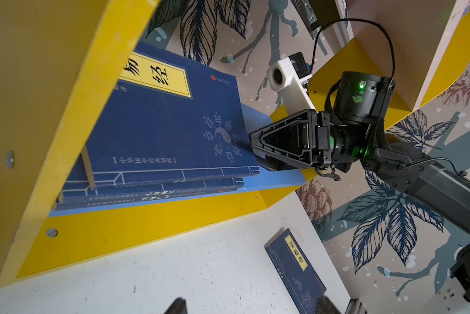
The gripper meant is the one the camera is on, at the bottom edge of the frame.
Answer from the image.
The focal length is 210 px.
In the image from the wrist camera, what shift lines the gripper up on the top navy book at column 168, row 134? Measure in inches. 2.8 inches to the left / 1.5 inches up
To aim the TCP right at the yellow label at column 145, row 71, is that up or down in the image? up
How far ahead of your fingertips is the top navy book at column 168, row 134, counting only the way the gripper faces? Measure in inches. 5.2 inches
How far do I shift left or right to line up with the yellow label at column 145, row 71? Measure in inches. 3.7 inches to the left
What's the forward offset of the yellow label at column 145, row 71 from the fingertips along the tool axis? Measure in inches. 6.4 inches
